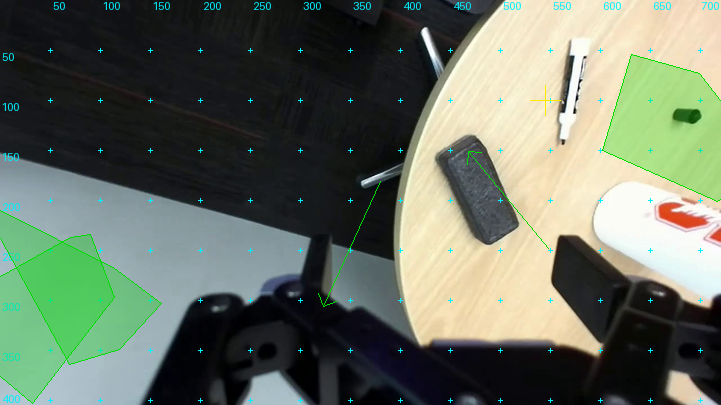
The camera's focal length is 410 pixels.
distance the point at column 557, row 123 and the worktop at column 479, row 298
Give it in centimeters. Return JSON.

{"result_cm": 24.0}

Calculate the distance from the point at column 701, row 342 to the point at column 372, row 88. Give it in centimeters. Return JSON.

{"result_cm": 107.5}

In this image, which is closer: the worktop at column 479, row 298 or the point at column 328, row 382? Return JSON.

{"result": "point at column 328, row 382"}

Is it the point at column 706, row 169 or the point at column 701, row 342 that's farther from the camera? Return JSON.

{"result": "point at column 706, row 169"}

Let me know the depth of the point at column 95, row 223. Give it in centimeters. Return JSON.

{"result_cm": 87.4}

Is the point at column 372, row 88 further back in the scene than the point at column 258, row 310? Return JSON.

{"result": true}

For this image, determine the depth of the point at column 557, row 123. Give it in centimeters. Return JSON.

{"result_cm": 49.1}

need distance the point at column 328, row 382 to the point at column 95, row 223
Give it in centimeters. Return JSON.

{"result_cm": 95.5}

